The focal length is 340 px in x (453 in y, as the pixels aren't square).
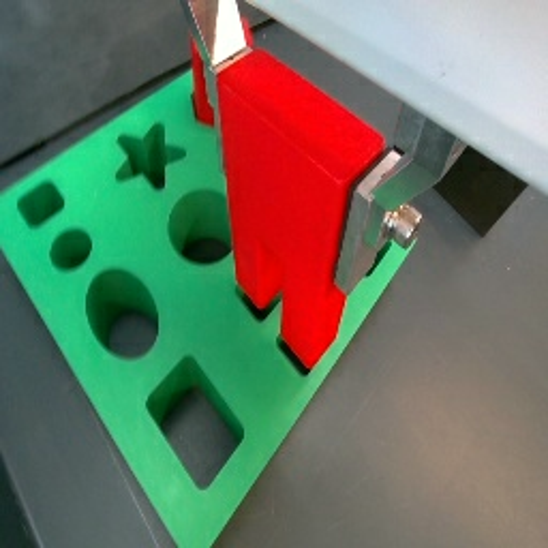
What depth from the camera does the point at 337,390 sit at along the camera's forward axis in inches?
10.36

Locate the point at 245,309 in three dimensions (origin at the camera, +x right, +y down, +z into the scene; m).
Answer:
(-0.015, 0.017, 0.226)

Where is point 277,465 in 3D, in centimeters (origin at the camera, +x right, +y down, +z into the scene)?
(0.7, 10.1, 23.7)

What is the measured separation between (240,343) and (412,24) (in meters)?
0.171

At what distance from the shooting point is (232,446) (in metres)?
0.238

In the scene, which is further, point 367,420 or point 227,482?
point 367,420

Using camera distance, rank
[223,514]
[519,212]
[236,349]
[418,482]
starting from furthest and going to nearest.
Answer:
[519,212]
[418,482]
[236,349]
[223,514]

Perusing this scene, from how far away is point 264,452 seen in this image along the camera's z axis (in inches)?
7.57

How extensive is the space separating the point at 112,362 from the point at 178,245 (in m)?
0.097

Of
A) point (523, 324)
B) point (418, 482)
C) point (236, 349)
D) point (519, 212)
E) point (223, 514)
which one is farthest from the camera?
point (519, 212)

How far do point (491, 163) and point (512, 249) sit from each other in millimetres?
81

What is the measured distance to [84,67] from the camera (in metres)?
0.329

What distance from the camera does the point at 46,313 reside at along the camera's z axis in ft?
0.686

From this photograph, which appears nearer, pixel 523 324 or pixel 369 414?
pixel 369 414

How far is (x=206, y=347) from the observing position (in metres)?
0.212

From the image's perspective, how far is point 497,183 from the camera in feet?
1.021

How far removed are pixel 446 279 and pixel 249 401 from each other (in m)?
0.222

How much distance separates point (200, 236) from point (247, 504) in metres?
0.166

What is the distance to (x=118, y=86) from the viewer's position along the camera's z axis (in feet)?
1.147

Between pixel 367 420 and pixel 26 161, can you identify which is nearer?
pixel 367 420

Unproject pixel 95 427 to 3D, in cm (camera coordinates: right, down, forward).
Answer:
(-12.0, 7.9, 23.1)

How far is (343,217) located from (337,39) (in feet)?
0.147

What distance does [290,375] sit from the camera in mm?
212
